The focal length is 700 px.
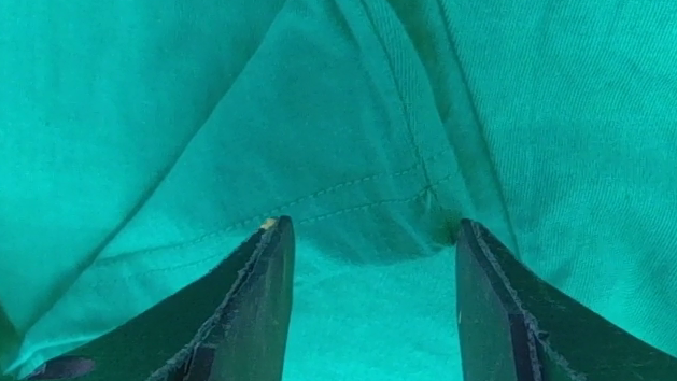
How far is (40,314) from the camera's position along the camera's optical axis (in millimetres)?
224

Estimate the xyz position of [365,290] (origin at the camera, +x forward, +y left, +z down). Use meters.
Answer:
(0.186, -0.007, 0.026)

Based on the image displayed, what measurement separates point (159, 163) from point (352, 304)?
0.206 ft

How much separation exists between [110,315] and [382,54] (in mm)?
119

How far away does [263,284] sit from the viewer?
113 mm

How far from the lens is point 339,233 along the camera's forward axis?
0.17 metres

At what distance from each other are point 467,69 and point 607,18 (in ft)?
0.10

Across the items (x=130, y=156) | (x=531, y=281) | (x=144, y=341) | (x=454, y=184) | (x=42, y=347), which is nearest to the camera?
(x=144, y=341)

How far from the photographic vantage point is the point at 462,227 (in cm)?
14.8

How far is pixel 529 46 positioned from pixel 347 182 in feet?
0.17

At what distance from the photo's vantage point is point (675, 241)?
15.0cm

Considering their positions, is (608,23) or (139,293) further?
(139,293)

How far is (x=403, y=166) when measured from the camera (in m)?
0.16

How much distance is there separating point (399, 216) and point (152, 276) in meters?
0.07

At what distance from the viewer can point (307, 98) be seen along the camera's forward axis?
0.15m

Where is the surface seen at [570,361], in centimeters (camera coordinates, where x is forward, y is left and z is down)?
(7.9, -2.6, 1.9)

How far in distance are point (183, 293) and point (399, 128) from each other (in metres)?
0.07

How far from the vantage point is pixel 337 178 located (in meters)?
0.16

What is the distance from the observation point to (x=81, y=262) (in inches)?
8.32

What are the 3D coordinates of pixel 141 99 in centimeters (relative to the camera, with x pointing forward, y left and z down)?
(17.4, 4.8, -2.3)

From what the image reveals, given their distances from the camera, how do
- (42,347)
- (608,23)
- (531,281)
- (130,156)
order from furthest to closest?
(42,347) > (130,156) > (608,23) > (531,281)

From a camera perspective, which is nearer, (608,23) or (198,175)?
(608,23)

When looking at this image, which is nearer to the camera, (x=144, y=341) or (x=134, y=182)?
(x=144, y=341)
